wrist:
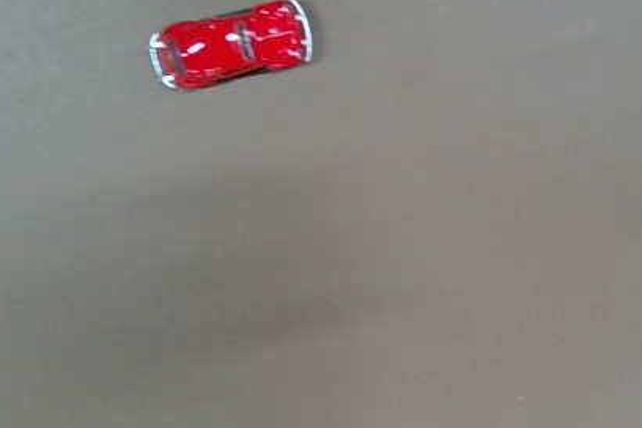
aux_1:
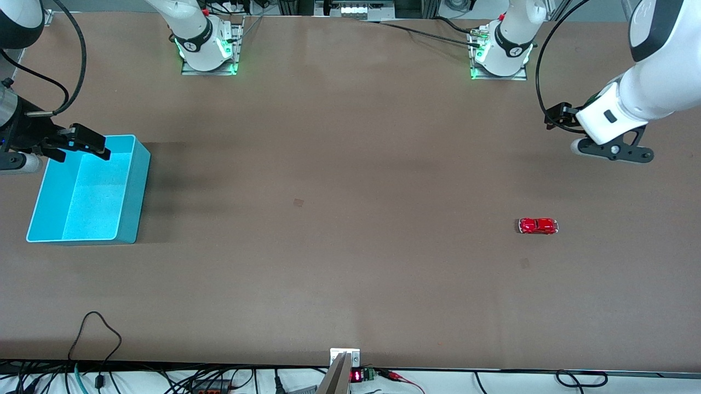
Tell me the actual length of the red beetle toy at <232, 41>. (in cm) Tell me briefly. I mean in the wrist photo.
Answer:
Lengthwise, the red beetle toy at <232, 41> comes in at around 11.9 centimetres.
